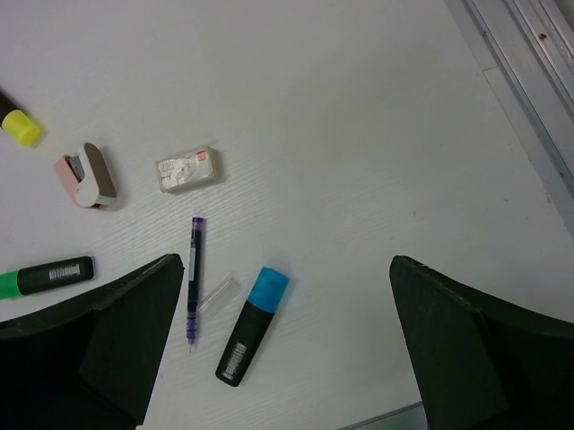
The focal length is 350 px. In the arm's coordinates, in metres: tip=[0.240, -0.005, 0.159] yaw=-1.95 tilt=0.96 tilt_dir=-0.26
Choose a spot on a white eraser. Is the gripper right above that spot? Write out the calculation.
White eraser: at (186, 169)
Spot straight below the gripper: (319, 255)
Error right in the image: about -0.116 m
Error up in the image: about 0.079 m
Image right, in the arm's axes = (cos(yaw), sin(yaw)) = (cos(-1.95), sin(-1.95)) = (-0.370, -0.929)
Image up, in the arm's axes = (-sin(yaw), cos(yaw)) = (0.929, -0.370)
Move = error right * image right + error up * image up = -0.116 * (-0.370, -0.929) + 0.079 * (0.929, -0.370) = (0.116, 0.079) m
Target = tip + move = (0.240, -0.005) + (0.116, 0.079) = (0.356, 0.074) m
Distance to move = sqrt(0.116^2 + 0.079^2) = 0.140 m
Lined up (within 0.02 m)? 0.140 >= 0.02, so no
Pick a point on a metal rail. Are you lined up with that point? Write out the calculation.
Metal rail: at (529, 54)
Spot straight below the gripper: (319, 255)
Error right in the image: about 0.188 m
Error up in the image: about 0.176 m
Image right, in the arm's axes = (cos(yaw), sin(yaw)) = (cos(-1.95), sin(-1.95)) = (-0.370, -0.929)
Image up, in the arm's axes = (-sin(yaw), cos(yaw)) = (0.929, -0.370)
Move = error right * image right + error up * image up = 0.188 * (-0.370, -0.929) + 0.176 * (0.929, -0.370) = (0.094, -0.240) m
Target = tip + move = (0.240, -0.005) + (0.094, -0.240) = (0.334, -0.245) m
Distance to move = sqrt(0.094^2 + (-0.240)^2) = 0.258 m
Lined up (within 0.02 m)? 0.258 >= 0.02, so no
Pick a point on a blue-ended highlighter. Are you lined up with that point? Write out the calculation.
Blue-ended highlighter: at (249, 327)
Spot straight below the gripper: (319, 255)
Error right in the image: about -0.058 m
Error up in the image: about -0.060 m
Image right, in the arm's axes = (cos(yaw), sin(yaw)) = (cos(-1.95), sin(-1.95)) = (-0.370, -0.929)
Image up, in the arm's axes = (-sin(yaw), cos(yaw)) = (0.929, -0.370)
Move = error right * image right + error up * image up = -0.058 * (-0.370, -0.929) + (-0.060) * (0.929, -0.370) = (-0.034, 0.076) m
Target = tip + move = (0.240, -0.005) + (-0.034, 0.076) = (0.206, 0.071) m
Distance to move = sqrt((-0.034)^2 + 0.076^2) = 0.083 m
Lined up (within 0.02 m)? 0.083 >= 0.02, so no
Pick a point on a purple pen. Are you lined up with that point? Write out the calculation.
Purple pen: at (193, 279)
Spot straight below the gripper: (319, 255)
Error right in the image: about -0.113 m
Error up in the image: about -0.020 m
Image right, in the arm's axes = (cos(yaw), sin(yaw)) = (cos(-1.95), sin(-1.95)) = (-0.370, -0.929)
Image up, in the arm's axes = (-sin(yaw), cos(yaw)) = (0.929, -0.370)
Move = error right * image right + error up * image up = -0.113 * (-0.370, -0.929) + (-0.020) * (0.929, -0.370) = (0.023, 0.112) m
Target = tip + move = (0.240, -0.005) + (0.023, 0.112) = (0.263, 0.107) m
Distance to move = sqrt(0.023^2 + 0.112^2) = 0.114 m
Lined up (within 0.02 m)? 0.114 >= 0.02, so no
